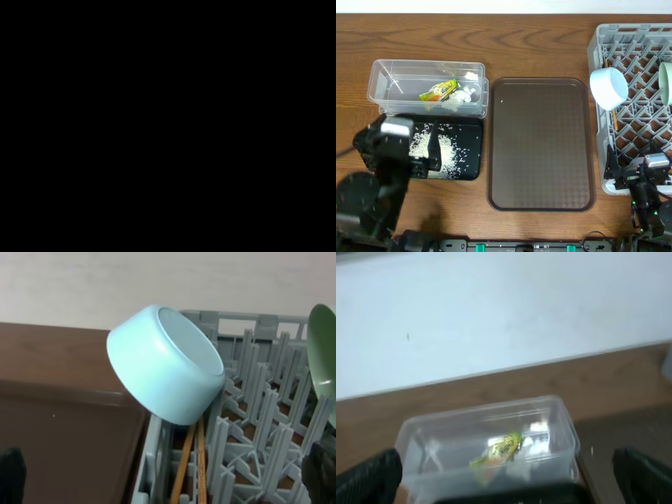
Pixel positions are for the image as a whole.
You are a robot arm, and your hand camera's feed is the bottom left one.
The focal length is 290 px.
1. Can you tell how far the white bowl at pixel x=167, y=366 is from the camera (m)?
Looks like 0.214 m.
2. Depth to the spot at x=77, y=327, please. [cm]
Roughly 63.3 cm.
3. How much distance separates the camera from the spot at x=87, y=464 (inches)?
Estimated at 12.2 in.
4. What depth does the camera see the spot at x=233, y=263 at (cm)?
52.7 cm or so.
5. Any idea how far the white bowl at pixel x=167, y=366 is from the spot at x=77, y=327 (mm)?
478 mm or so.
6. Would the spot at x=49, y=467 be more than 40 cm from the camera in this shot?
no
